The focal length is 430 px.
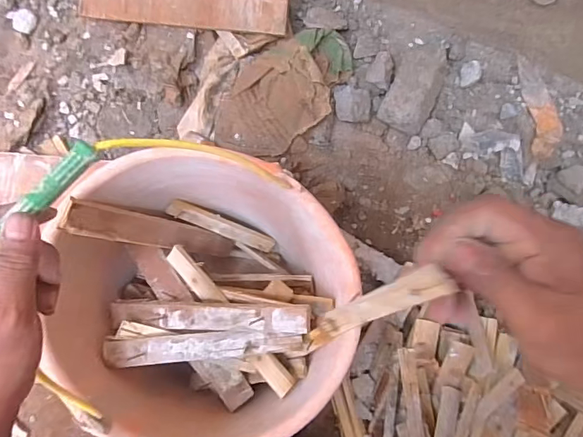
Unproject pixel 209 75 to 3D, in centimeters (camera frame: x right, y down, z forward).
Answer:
(-12.1, -21.5, 65.6)

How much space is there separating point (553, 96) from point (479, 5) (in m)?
0.175

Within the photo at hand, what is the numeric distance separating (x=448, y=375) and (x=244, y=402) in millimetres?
245

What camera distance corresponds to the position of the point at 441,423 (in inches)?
19.39

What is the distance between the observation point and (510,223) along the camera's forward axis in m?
0.210

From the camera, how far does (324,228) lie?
448mm

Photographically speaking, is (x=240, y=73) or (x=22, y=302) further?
(x=240, y=73)

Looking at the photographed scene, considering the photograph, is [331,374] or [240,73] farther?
[240,73]

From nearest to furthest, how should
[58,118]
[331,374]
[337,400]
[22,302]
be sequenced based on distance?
[22,302], [331,374], [337,400], [58,118]

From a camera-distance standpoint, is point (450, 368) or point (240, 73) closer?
point (450, 368)

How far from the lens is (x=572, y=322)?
0.199 m

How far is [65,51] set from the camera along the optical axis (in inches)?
28.12

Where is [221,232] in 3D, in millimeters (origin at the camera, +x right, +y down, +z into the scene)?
(-92, 18, 588)

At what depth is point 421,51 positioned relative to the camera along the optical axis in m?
0.602

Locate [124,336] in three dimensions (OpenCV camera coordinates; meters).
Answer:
(-0.176, 0.125, 0.481)

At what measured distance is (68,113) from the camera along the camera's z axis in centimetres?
69.8

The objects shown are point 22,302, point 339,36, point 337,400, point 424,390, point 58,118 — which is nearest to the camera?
point 22,302

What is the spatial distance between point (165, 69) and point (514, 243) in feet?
1.890

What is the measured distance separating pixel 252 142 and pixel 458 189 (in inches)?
12.71

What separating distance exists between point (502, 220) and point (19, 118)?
0.719 m

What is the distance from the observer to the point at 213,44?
27.16 inches

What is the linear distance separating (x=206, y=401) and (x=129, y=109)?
0.446 m

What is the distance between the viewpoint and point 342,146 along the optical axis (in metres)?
0.670
